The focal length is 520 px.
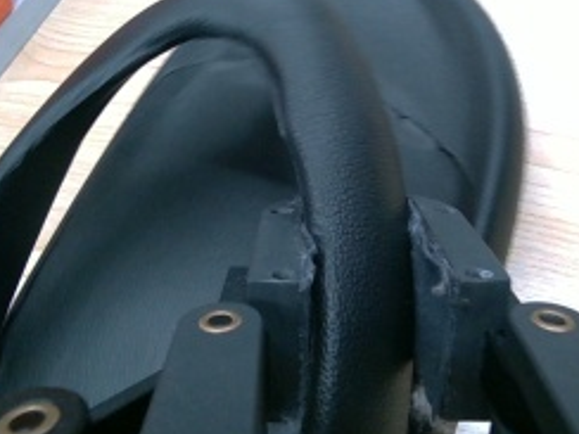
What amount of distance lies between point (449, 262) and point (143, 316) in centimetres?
8.8

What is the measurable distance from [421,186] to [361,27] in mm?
69

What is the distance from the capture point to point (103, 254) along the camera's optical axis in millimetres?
154

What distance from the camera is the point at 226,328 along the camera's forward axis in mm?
69

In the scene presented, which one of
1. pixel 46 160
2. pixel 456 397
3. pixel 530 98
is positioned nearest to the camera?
pixel 456 397

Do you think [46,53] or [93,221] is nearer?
[93,221]

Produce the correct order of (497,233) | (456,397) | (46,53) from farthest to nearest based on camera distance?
(46,53) > (497,233) > (456,397)

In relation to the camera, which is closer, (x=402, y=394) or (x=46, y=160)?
(x=402, y=394)

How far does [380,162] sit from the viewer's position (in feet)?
0.286

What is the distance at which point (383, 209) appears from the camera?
8.5 cm

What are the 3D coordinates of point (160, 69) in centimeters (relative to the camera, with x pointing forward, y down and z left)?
(18.6, -5.3, 4.6)

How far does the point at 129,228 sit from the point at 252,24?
8.1 centimetres

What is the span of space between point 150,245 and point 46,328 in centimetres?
3.6

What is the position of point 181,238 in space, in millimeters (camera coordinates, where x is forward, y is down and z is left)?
(148, 6, 30)

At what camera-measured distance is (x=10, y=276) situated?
0.147 m

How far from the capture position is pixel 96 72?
0.126 meters

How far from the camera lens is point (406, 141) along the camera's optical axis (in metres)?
0.137

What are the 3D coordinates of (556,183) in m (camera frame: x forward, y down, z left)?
(0.143, -0.009, -0.076)

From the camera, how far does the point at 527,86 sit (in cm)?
16.1

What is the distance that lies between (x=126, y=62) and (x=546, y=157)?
11.8 centimetres

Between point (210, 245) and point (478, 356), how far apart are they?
0.284 ft

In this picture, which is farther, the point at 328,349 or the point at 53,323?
the point at 53,323

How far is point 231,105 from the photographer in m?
0.169
